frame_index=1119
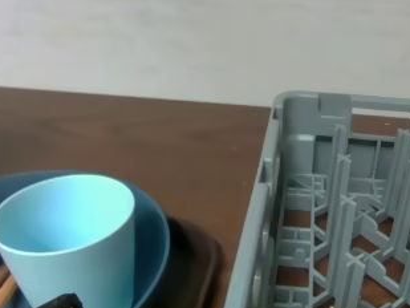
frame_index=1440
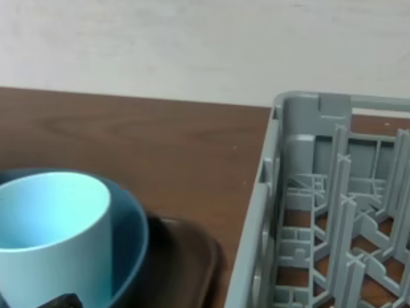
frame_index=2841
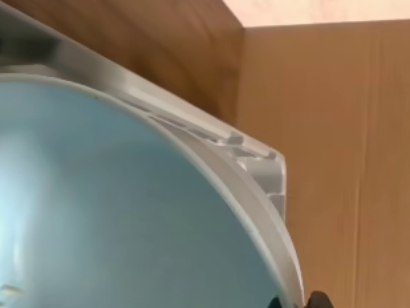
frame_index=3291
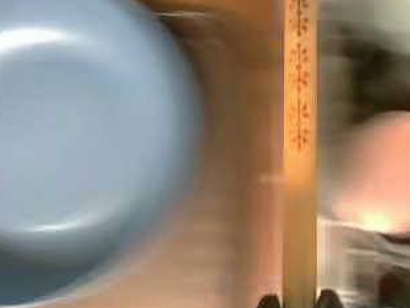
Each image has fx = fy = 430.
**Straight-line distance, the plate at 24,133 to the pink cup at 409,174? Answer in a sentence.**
The real-world distance between the plate at 24,133 and the pink cup at 409,174 is approximately 25 cm.

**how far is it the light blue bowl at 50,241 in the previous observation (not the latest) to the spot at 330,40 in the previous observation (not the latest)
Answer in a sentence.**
A straight line from the light blue bowl at 50,241 in the previous observation (not the latest) to the spot at 330,40 in the previous observation (not the latest) would be 49 cm long.

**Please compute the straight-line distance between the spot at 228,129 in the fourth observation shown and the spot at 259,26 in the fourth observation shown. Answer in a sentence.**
Measured in 3D, the distance from the spot at 228,129 in the fourth observation shown to the spot at 259,26 in the fourth observation shown is 8 cm.

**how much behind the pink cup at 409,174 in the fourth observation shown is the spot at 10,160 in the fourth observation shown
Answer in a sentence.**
Behind the pink cup at 409,174 in the fourth observation shown, at a greater camera distance, sits the spot at 10,160 in the fourth observation shown, by 12 cm.

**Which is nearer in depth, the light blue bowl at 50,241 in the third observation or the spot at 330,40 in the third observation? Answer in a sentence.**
Measured from the camera, the closer of the light blue bowl at 50,241 in the third observation and the spot at 330,40 in the third observation is the light blue bowl at 50,241 in the third observation.

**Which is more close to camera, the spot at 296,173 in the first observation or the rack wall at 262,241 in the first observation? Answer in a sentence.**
Between the spot at 296,173 in the first observation and the rack wall at 262,241 in the first observation, the lens is nearest to the rack wall at 262,241 in the first observation.

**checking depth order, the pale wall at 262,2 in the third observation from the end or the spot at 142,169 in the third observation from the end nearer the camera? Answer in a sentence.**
Between the spot at 142,169 in the third observation from the end and the pale wall at 262,2 in the third observation from the end, the nearer to the camera turns out to be the spot at 142,169 in the third observation from the end.

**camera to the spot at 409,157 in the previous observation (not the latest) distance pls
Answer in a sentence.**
The camera is separated from the spot at 409,157 in the previous observation (not the latest) by 49 cm.

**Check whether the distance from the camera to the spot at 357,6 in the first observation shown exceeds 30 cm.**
Yep

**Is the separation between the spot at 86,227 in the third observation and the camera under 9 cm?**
Nope

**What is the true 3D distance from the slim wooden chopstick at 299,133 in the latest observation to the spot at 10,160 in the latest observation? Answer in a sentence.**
The slim wooden chopstick at 299,133 in the latest observation and the spot at 10,160 in the latest observation sit about 28 cm from each other.

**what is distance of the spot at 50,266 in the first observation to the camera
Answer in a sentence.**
The spot at 50,266 in the first observation sits 24 cm from the camera.

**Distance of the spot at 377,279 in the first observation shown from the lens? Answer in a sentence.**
The range from the camera to the spot at 377,279 in the first observation shown is 30 cm.

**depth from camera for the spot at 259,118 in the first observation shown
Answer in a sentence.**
The distance between the camera and the spot at 259,118 in the first observation shown comes out to 58 cm.

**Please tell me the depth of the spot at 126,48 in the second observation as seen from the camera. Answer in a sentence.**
The range from the camera to the spot at 126,48 in the second observation is 63 cm.

